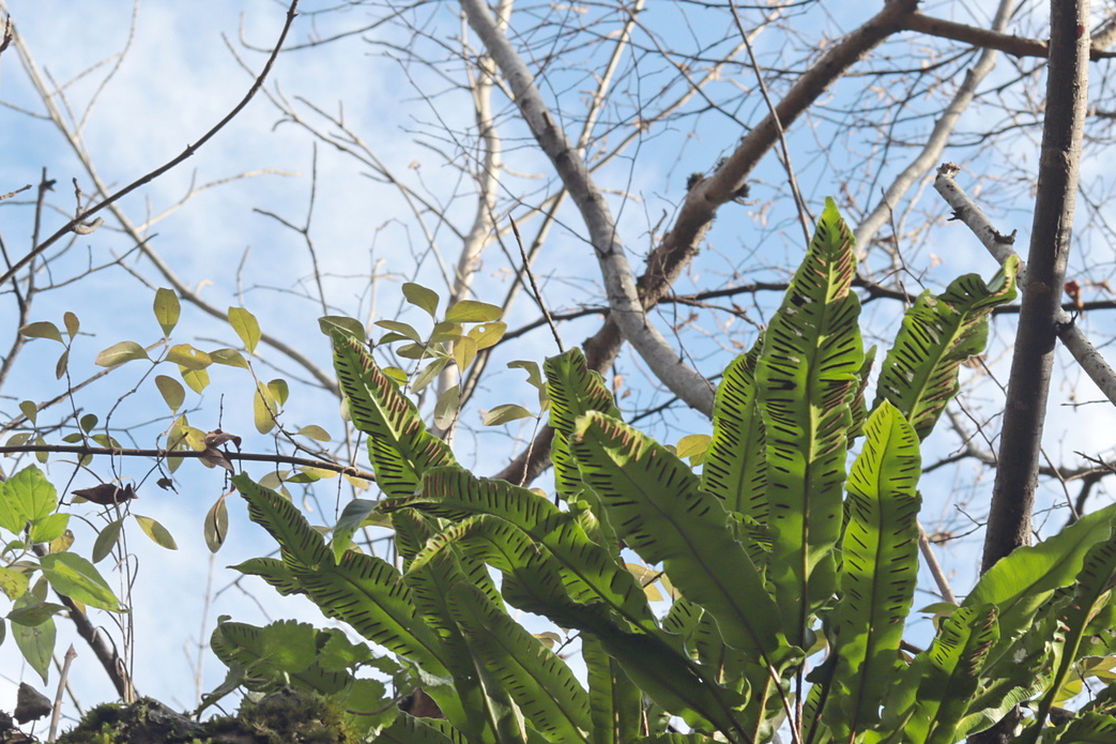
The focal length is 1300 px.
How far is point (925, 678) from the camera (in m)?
0.96
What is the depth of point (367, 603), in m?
1.08
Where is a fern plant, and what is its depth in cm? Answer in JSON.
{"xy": [732, 570], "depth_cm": 92.1}
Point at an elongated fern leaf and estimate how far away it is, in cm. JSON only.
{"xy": [810, 421], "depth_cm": 90.9}
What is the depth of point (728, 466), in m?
1.01
